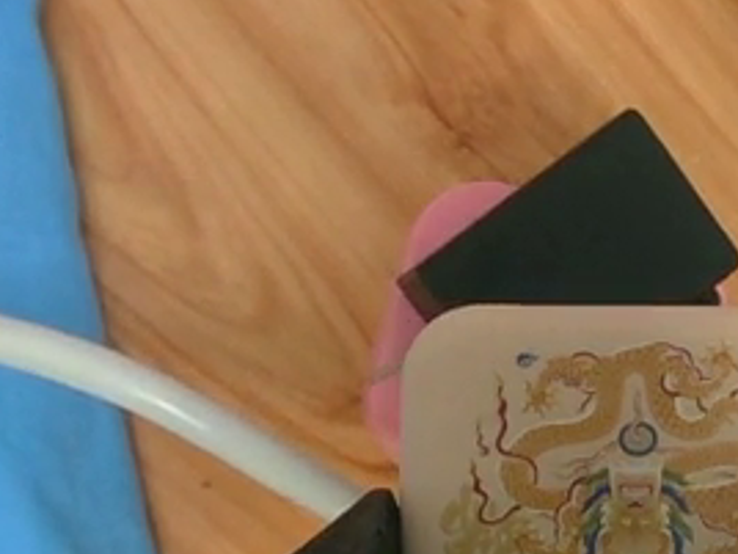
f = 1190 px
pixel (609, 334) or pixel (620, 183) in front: pixel (609, 334)
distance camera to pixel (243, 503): 23.2 cm
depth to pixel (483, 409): 13.3 cm
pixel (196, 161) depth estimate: 23.7 cm
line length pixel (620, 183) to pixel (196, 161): 8.1 cm
